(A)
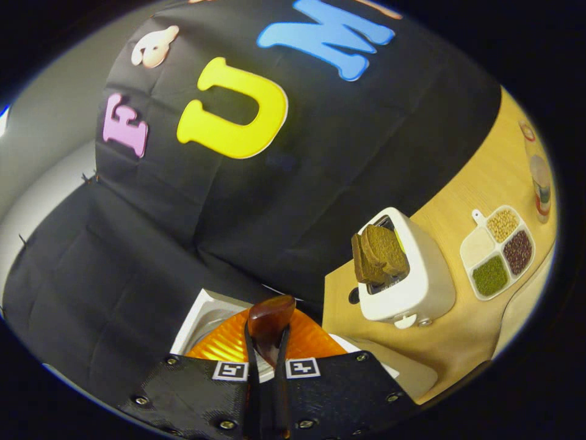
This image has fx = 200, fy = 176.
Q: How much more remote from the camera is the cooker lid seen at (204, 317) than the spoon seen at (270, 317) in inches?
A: 5.6 inches.
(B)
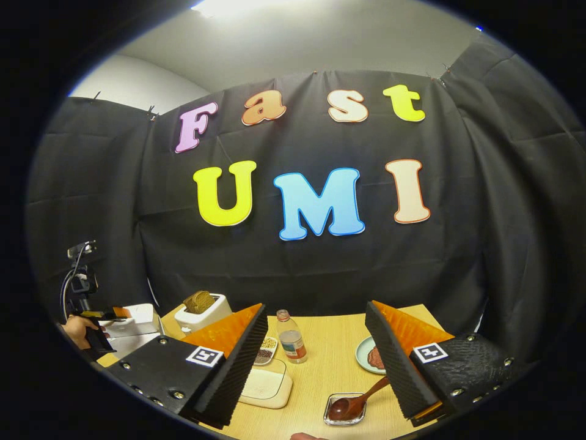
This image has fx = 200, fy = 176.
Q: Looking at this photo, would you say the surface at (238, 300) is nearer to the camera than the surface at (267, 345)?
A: No.
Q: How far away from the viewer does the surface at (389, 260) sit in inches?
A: 28.3 inches.
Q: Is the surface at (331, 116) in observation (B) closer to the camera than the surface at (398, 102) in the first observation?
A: No.
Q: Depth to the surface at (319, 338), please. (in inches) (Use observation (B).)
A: 21.3 inches.
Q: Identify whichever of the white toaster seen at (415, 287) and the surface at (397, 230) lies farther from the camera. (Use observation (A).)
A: The surface at (397, 230).
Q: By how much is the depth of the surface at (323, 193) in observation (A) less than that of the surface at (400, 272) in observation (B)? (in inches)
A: 5.2 inches.
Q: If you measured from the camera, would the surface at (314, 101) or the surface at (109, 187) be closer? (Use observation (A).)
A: The surface at (314, 101).
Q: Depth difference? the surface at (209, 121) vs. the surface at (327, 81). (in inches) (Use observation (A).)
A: 4.0 inches.
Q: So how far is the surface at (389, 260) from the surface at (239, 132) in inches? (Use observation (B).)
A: 37.5 inches.
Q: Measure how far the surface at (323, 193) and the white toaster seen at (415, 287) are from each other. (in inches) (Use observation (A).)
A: 16.2 inches.
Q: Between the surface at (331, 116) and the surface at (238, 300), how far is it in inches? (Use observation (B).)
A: 42.3 inches.
